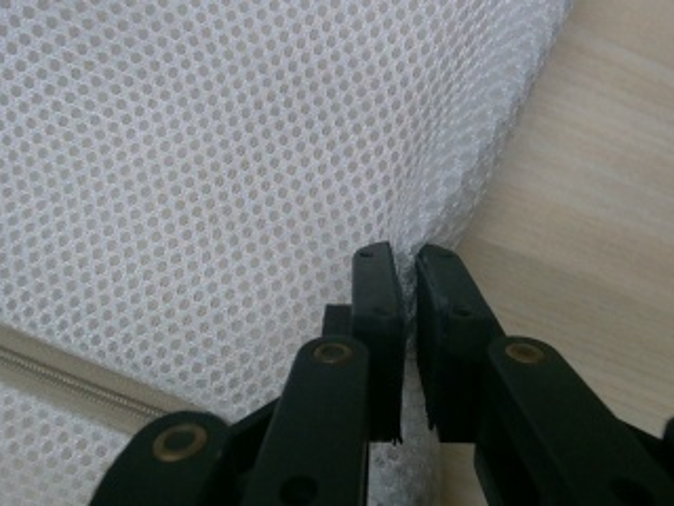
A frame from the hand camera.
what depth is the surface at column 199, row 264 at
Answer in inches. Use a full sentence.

The surface at column 199, row 264 is at a depth of 4.7 inches.

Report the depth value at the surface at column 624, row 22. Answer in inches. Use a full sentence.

The depth of the surface at column 624, row 22 is 4.8 inches.

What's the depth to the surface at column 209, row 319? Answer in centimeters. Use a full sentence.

Measured from the camera, the surface at column 209, row 319 is 11.9 centimeters away.

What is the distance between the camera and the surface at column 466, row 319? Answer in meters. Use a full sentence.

Relative to the camera, the surface at column 466, row 319 sits at a depth of 0.071 meters.

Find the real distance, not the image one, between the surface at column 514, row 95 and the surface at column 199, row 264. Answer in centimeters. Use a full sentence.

The distance separating the surface at column 514, row 95 and the surface at column 199, row 264 is roughly 8.5 centimeters.

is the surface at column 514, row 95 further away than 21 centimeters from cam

no

